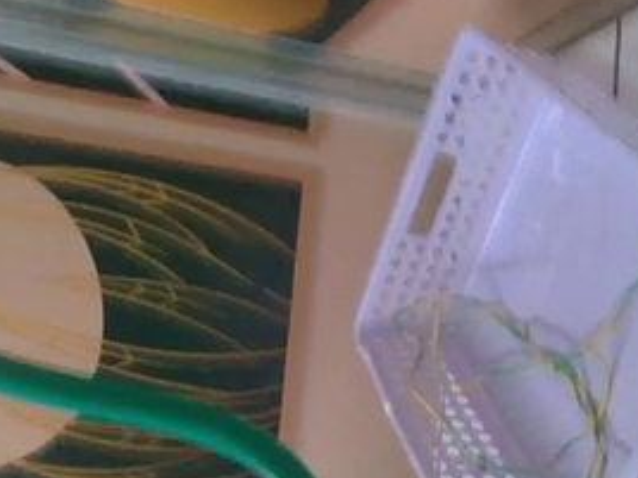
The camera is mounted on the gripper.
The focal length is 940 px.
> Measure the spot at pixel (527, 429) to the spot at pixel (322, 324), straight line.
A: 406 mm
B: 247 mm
B: 247 mm
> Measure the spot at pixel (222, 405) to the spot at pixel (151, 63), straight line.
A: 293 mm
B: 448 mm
A: 293 mm
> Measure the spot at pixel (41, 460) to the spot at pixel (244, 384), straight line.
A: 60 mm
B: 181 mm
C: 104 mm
B: 181 mm
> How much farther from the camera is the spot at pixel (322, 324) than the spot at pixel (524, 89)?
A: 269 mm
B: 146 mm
B: 146 mm
